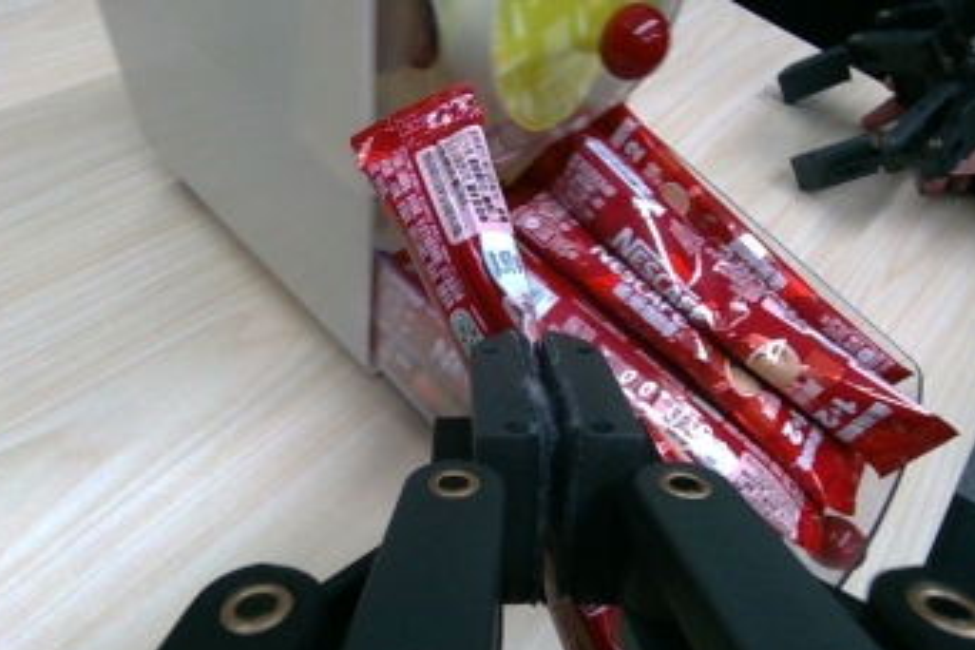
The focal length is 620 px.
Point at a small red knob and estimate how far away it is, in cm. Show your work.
Position in the image: (634, 49)
Edge pixels: (602, 41), (668, 41)
Apparent size = 668 - 602 = 66 px
Actual size ≈ 1.5 cm
Distance = focal length × actual size / apparent size = 620 × 1.5 / 66 = 14.1 cm
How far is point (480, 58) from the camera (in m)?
0.151
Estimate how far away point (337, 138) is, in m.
0.151
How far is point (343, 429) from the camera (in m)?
0.229
